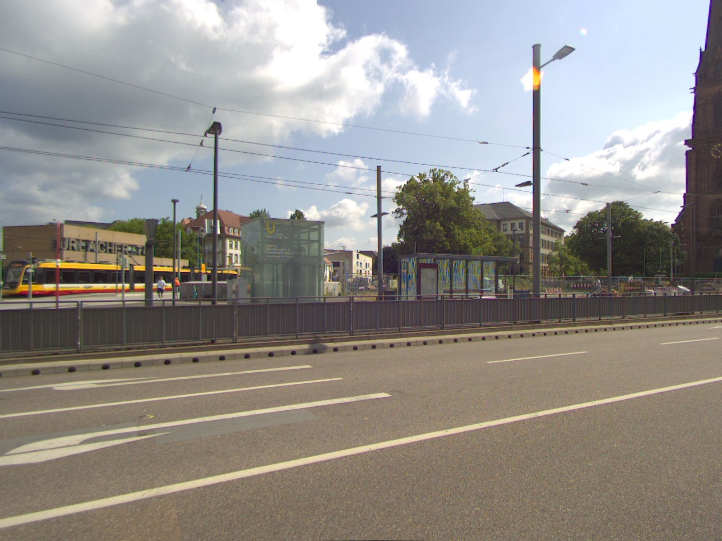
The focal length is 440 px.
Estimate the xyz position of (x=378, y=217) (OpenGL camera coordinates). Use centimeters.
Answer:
(97, 271, -2377)

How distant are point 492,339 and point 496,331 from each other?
1.12m

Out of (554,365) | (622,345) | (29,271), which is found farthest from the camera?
(29,271)

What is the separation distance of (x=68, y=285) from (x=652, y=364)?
51.8 metres

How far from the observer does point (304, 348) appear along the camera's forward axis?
998 cm

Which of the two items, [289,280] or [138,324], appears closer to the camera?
[138,324]

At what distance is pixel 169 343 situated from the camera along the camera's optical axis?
9256mm

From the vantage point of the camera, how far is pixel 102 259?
57.8 m

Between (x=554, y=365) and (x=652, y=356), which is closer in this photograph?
(x=554, y=365)

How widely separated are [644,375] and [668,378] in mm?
322

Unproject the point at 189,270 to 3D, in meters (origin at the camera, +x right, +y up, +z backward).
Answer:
(-24.43, 0.01, -64.37)

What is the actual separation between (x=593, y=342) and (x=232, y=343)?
862 centimetres

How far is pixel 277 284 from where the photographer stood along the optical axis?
2147 cm

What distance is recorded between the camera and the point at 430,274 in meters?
25.2

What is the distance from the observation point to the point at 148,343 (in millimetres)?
9160

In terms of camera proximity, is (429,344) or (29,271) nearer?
(429,344)

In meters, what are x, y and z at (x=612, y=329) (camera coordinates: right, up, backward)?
(7.96, -1.81, -13.77)

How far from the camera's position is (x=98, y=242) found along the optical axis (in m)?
57.6

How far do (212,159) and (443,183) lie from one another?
71413mm

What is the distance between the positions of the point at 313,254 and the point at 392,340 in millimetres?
12176

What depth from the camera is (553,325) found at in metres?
14.1

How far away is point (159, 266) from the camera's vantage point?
58.5 m

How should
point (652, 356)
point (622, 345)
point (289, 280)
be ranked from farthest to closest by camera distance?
point (289, 280) → point (622, 345) → point (652, 356)
